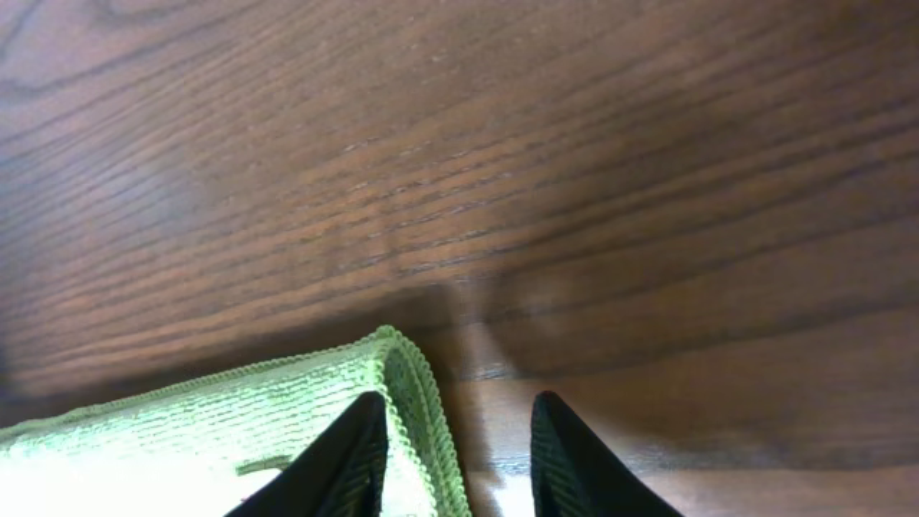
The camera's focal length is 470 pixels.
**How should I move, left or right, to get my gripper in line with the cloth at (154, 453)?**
Relative to the end effector, the cloth at (154, 453) falls on the left.

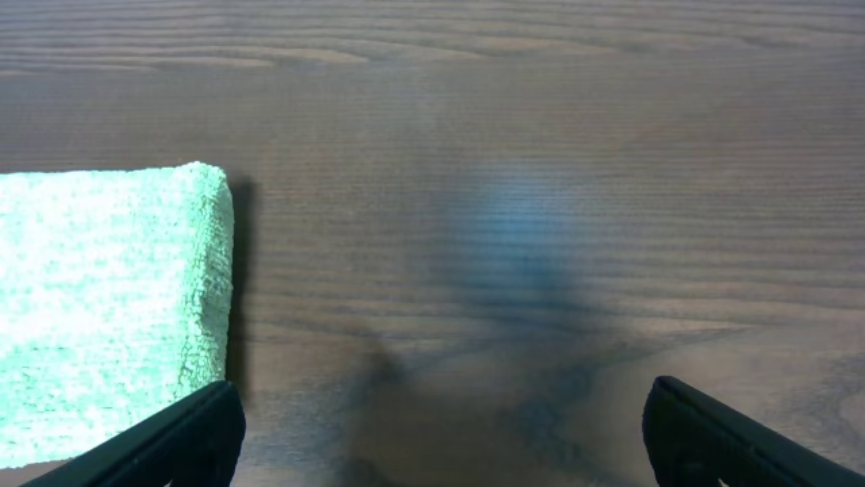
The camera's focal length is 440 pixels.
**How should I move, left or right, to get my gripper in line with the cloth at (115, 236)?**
Relative to the end effector, the cloth at (115, 236) falls on the left.

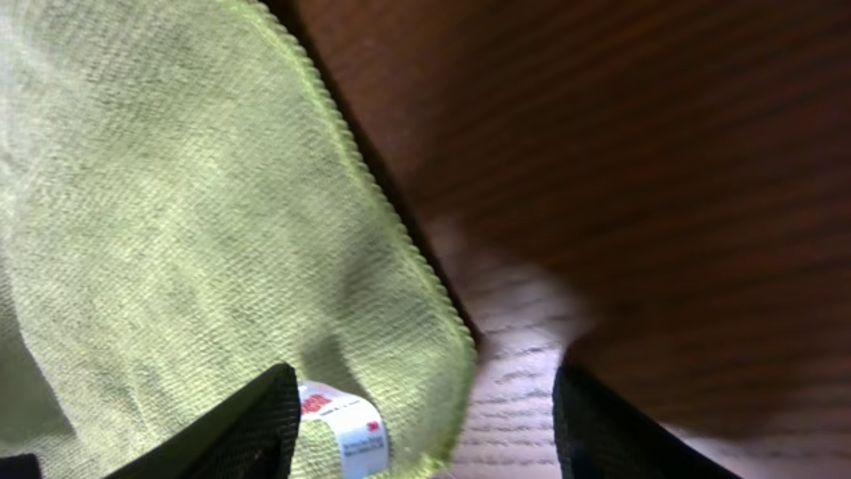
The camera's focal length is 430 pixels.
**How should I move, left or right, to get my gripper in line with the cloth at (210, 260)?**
Relative to the end effector, the cloth at (210, 260) falls on the left.

